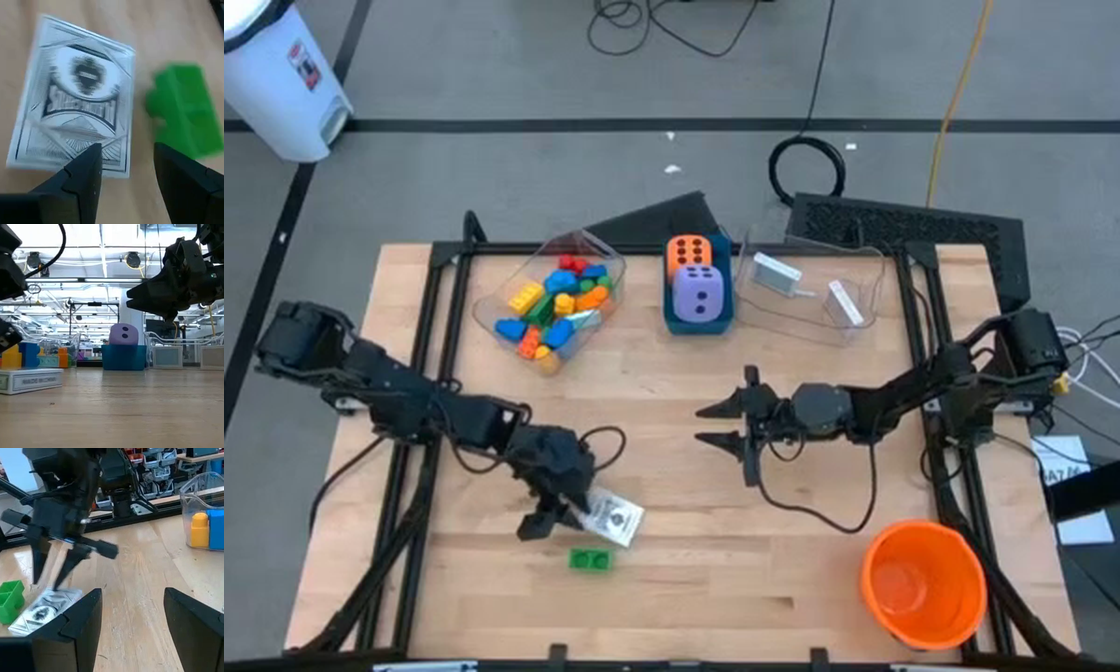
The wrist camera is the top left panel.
camera-to-green brick seen at [187, 117] distance (inches): 5
the green brick seen at [187, 117] side relative to gripper (left/right): right
